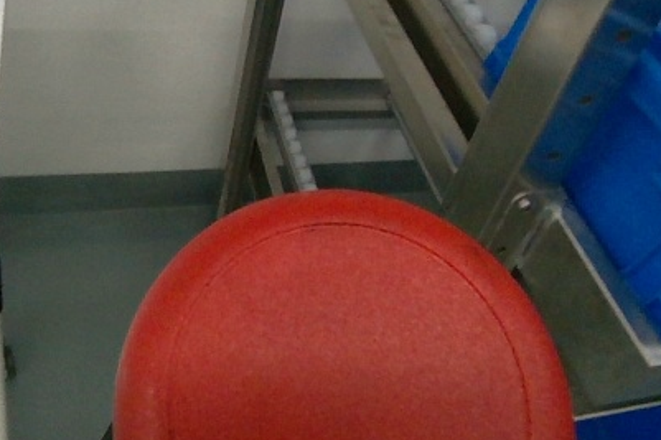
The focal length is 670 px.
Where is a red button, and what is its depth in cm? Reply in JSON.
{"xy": [345, 368], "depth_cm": 7.0}
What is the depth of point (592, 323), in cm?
48.9
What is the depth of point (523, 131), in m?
0.478
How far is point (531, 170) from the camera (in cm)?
49.3
